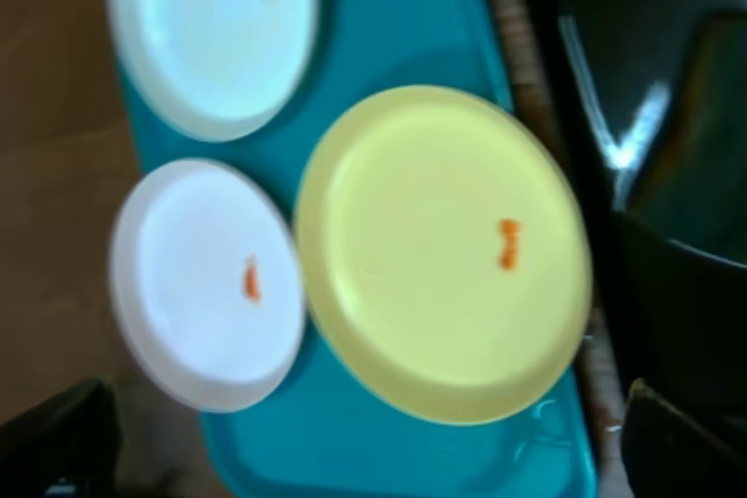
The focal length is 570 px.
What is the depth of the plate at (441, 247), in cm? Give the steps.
True span ≈ 18.8 cm
Edges: (410, 87), (477, 421)
Span in the image = √((477 − 410)² + (421 − 87)²) = 341 px
Depth = focal length × true span / span in the image = 570 × 18.8 / 341 = 31.4 cm
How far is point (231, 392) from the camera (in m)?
0.429
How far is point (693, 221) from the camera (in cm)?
26.0
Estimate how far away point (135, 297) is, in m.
0.471
